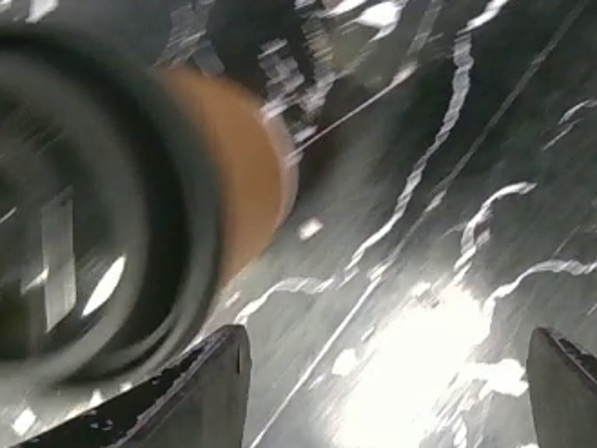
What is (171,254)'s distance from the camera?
0.156 metres

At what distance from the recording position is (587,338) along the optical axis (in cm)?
22.0

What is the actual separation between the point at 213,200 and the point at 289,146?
0.089 meters

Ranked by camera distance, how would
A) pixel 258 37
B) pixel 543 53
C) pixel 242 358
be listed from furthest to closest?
pixel 258 37 → pixel 543 53 → pixel 242 358

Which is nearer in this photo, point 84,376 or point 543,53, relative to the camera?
point 84,376

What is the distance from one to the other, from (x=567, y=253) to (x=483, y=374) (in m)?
0.050

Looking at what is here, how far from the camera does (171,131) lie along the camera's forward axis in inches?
6.11

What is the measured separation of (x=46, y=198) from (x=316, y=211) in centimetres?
10.7

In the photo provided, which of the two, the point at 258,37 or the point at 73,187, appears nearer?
the point at 73,187

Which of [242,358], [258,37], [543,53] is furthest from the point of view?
[258,37]

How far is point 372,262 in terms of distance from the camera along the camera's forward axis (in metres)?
0.241

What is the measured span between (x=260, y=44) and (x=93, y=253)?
113mm

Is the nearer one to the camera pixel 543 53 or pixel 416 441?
pixel 543 53

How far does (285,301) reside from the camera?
10.02 inches

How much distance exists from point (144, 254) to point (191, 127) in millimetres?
28

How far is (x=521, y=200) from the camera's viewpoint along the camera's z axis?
0.724 ft

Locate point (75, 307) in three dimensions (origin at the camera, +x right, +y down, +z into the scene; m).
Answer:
(-0.047, 0.018, 0.157)

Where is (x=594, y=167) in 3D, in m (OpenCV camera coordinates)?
(0.092, -0.018, 0.211)

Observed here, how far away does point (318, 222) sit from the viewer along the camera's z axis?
9.66 inches

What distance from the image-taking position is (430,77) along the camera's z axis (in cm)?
22.4

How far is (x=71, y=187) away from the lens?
0.153m

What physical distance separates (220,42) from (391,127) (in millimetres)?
65

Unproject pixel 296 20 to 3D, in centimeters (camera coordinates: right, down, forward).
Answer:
(0.0, -6.6, 23.6)
